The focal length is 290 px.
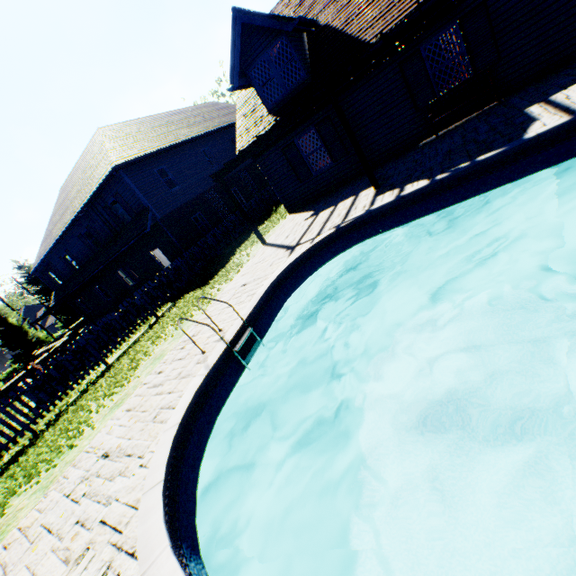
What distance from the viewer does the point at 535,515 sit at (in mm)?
3357

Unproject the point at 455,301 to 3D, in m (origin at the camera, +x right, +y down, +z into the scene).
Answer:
(3.94, 0.33, 6.76)

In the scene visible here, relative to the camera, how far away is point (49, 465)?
6016 millimetres

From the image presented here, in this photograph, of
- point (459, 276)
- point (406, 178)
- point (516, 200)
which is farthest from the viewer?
point (406, 178)

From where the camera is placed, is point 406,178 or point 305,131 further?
point 305,131

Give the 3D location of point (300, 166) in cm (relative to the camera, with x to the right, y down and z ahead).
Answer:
(52, -520, 1237)

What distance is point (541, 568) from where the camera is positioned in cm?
304

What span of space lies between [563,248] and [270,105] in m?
10.8

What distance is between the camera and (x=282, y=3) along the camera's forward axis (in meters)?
13.2

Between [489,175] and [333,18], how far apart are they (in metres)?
9.14

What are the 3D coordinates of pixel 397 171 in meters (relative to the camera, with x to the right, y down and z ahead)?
(3.43, -3.65, 9.02)

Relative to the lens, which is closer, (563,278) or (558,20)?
(563,278)

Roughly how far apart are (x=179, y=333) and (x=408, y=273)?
22.4ft

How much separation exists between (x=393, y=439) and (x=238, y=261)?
882cm

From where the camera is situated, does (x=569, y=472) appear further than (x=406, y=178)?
No

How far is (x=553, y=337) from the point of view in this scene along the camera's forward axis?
4.84m

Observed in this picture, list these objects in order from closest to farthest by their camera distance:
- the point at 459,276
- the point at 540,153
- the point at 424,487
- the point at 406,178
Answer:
the point at 424,487
the point at 540,153
the point at 459,276
the point at 406,178

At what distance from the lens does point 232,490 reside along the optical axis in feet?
15.5

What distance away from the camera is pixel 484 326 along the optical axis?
5.79 metres

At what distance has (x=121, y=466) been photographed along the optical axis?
4.41m

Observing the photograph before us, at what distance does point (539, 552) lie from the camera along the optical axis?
3.13m

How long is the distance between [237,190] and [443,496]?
76.5ft

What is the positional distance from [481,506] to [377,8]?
12.9 metres
